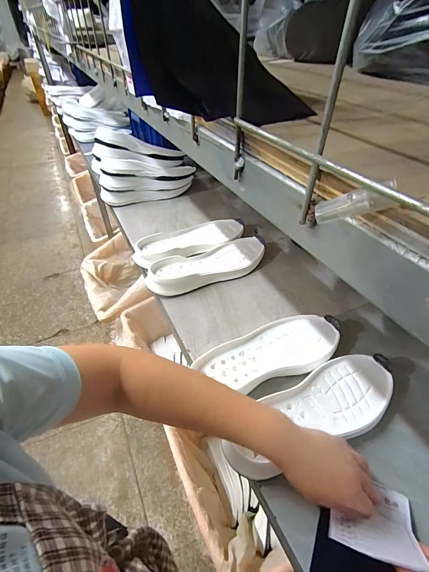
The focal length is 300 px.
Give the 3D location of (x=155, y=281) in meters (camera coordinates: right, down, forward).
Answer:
(-0.125, -0.009, 0.622)

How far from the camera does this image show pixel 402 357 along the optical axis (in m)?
0.537

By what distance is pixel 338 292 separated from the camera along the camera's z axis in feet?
2.197

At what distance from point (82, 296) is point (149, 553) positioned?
1.790 metres

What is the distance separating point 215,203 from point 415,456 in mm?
794

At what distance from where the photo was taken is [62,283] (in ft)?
7.062

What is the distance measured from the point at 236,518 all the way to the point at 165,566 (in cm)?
44.2

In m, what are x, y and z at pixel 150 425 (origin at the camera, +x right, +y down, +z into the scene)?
(-0.293, 0.637, 1.328)

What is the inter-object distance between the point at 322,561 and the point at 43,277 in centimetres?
237.1

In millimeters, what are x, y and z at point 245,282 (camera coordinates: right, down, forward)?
(69, -6, 677)

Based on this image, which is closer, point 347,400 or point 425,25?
point 425,25

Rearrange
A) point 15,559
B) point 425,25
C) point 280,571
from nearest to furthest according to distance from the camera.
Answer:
point 15,559 → point 425,25 → point 280,571

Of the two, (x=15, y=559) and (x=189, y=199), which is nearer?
(x=15, y=559)

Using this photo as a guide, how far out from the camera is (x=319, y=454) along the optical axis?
30.7cm

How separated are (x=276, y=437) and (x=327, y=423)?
0.156m

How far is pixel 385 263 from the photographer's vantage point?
12.0cm

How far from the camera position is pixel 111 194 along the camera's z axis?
922 mm

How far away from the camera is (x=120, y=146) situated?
0.934m

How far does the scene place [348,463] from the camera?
12.58 inches

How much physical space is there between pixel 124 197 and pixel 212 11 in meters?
0.768

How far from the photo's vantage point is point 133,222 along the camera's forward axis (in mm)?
874

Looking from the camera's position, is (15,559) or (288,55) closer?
(15,559)

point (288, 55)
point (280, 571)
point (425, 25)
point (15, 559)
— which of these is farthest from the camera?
point (280, 571)
